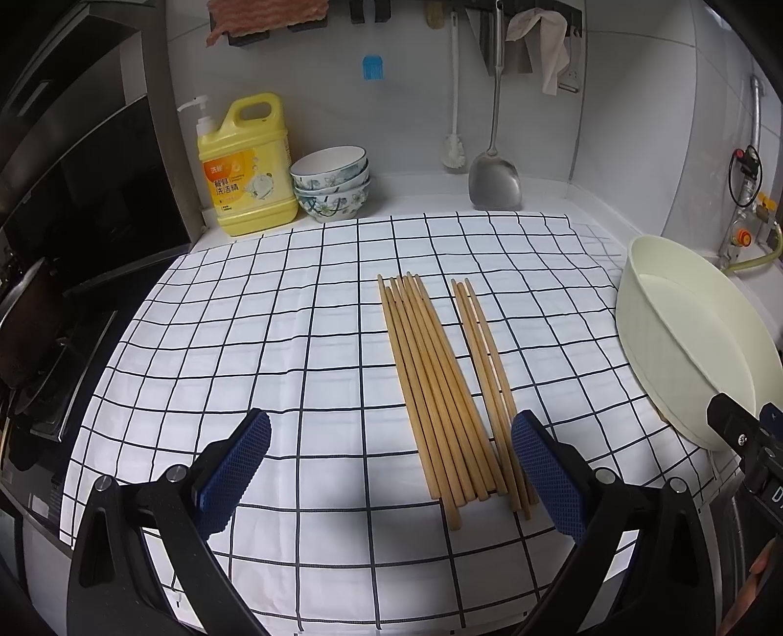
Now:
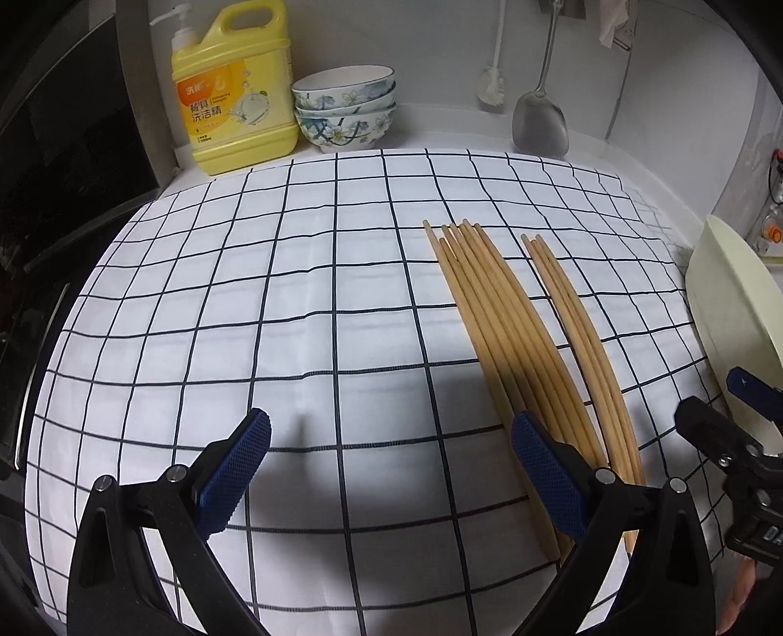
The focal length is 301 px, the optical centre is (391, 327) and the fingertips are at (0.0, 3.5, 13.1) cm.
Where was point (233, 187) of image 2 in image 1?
[249, 249]
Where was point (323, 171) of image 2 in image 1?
[313, 238]
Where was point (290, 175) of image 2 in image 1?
[290, 241]
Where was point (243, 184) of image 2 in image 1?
[256, 247]
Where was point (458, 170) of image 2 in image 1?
[414, 232]
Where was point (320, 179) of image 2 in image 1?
[311, 245]
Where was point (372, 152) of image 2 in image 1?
[350, 222]
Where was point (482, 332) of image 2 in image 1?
[401, 349]
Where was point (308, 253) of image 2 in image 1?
[297, 299]
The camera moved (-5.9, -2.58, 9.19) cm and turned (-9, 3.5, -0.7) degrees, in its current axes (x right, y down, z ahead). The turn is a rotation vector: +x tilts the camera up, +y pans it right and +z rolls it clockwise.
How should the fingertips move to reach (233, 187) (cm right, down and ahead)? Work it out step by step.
Same point in image 1: (249, 249)
Lens distortion: too large to triangulate
Depth ≈ 24.9 cm
Right of the camera ≈ -16.0 cm
Down from the camera ≈ -14.2 cm
From the fingertips = (right, down, depth) − fingertips = (-16.0, -14.2, 24.9) − (0.0, 3.5, 13.1) = (-16.0, -17.7, 11.8) cm
Between the fingers? no
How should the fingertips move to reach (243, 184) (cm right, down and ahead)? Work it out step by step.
Same point in image 1: (256, 247)
Lens distortion: too large to triangulate
Depth ≈ 25.0 cm
Right of the camera ≈ -14.8 cm
Down from the camera ≈ -14.3 cm
From the fingertips = (right, down, depth) − fingertips = (-14.8, -14.3, 25.0) − (0.0, 3.5, 13.1) = (-14.8, -17.8, 11.9) cm
Between the fingers? no
